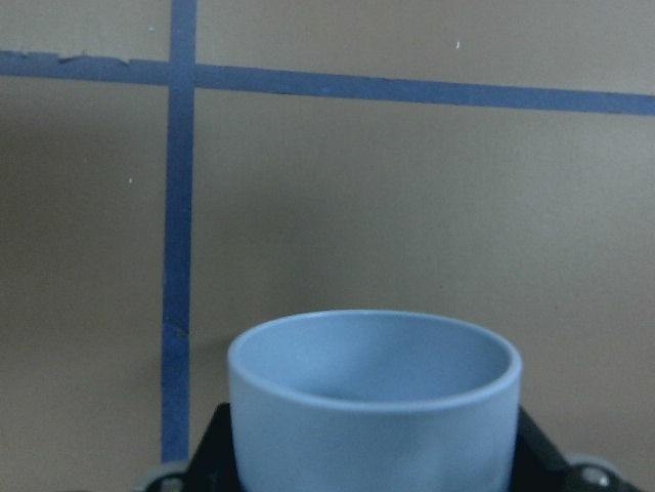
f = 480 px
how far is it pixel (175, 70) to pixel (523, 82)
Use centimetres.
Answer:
15.1
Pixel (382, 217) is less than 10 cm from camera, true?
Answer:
no
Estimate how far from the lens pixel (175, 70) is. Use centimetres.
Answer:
18.8
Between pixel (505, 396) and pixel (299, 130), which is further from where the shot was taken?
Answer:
pixel (299, 130)
